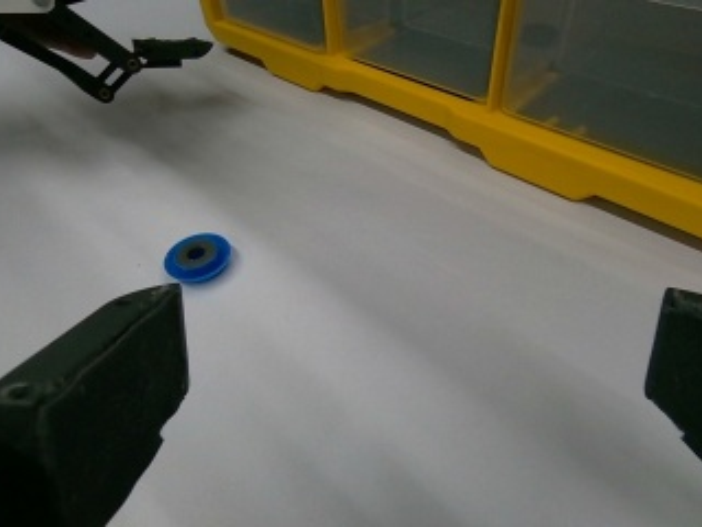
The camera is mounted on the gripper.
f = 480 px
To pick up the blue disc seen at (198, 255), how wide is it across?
A grasp on the blue disc seen at (198, 255) requires a jaw opening of about 2.9 centimeters.
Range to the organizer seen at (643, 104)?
Measured from the camera, the organizer seen at (643, 104) is 20.4 centimeters away.
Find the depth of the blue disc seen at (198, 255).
The range from the camera to the blue disc seen at (198, 255) is 21.9 centimeters.
